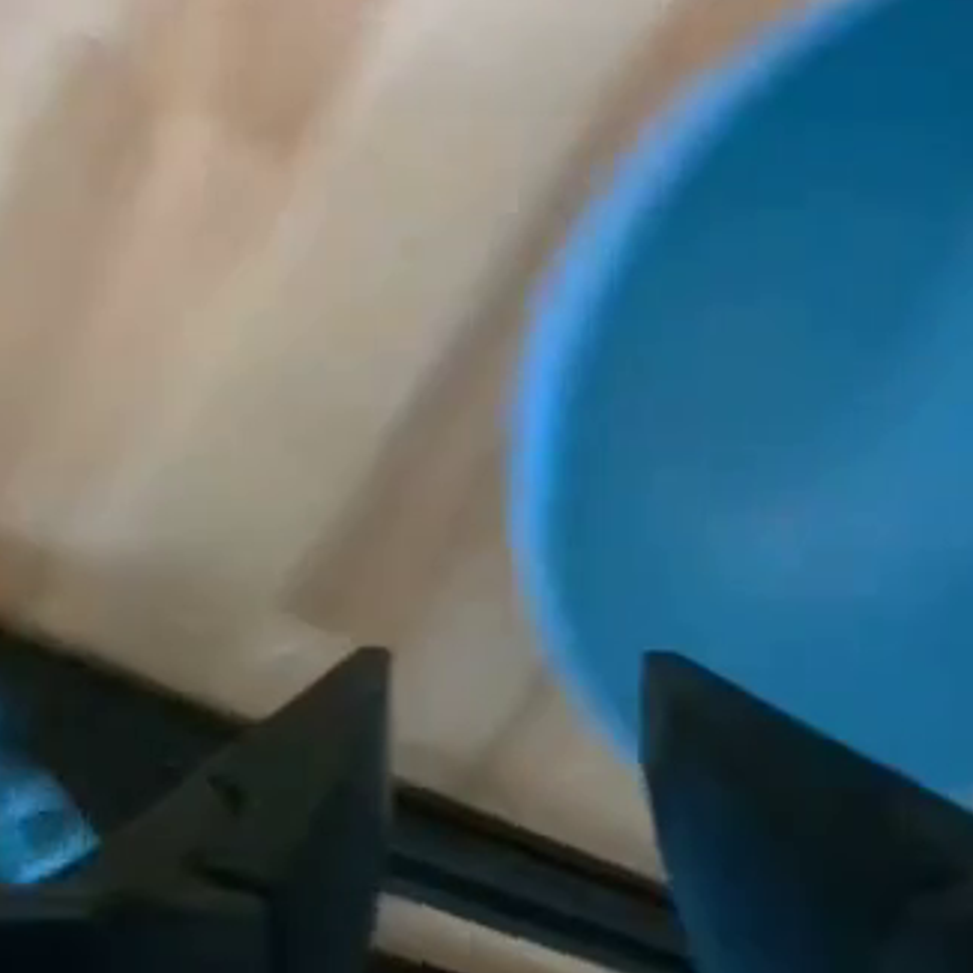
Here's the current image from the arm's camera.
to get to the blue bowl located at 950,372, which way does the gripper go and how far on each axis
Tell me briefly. I'd say 11.6 centimetres to the right, 1.0 centimetres up and 13.8 centimetres forward.
